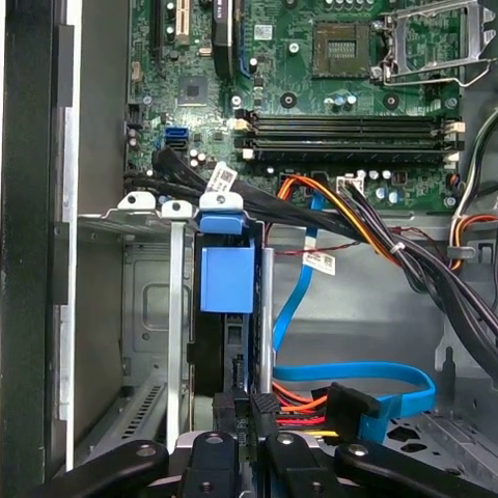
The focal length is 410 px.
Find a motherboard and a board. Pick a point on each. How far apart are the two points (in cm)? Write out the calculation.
Motherboard: at (271, 88), depth ≈ 30.5 cm
Board: at (277, 33), depth ≈ 30.5 cm
Offset across the image ≈ 4.2 cm
Depth offset = 30.5 - 30.5 = 0.0 cm
Straight-line distance = √(offset across the image² + depth offset²) = √(4.2² + 0.0²) = 4.2 cm
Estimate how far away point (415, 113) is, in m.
0.300
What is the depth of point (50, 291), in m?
0.155
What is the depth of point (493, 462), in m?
0.225
